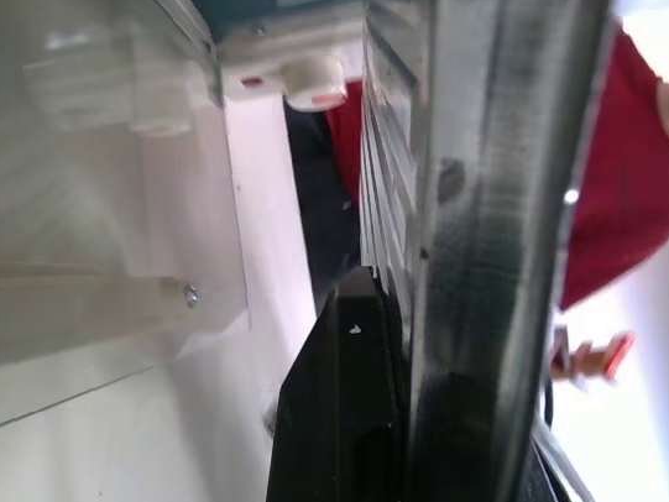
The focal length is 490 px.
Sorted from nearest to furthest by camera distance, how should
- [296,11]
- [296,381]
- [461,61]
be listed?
[461,61]
[296,381]
[296,11]

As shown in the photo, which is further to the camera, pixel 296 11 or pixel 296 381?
pixel 296 11

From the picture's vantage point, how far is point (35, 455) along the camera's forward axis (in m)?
0.142

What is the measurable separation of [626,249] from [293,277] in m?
0.602

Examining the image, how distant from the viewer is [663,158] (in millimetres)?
839

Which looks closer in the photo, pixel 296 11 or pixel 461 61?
pixel 461 61

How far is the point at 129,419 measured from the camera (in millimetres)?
195

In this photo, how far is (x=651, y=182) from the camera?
841mm

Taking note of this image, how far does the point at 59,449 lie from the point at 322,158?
0.694m

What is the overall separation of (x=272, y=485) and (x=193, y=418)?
21.6 cm

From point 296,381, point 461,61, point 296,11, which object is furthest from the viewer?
point 296,11

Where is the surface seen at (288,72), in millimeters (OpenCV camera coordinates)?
(-27, -106, 285)

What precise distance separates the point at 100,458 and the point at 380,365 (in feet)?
0.496

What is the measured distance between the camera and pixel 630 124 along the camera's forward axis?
84.2cm

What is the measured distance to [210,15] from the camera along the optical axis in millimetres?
249

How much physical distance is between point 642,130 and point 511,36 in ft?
3.193

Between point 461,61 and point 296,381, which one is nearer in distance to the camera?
point 461,61

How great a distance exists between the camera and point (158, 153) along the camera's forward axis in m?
0.258

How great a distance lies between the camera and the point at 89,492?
165 millimetres

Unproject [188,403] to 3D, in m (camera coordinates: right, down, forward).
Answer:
(-0.075, 0.078, 0.252)

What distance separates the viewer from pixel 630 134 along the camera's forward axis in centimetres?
84.2

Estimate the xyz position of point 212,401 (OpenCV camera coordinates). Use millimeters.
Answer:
(-70, 86, 281)

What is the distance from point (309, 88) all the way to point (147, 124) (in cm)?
9.4
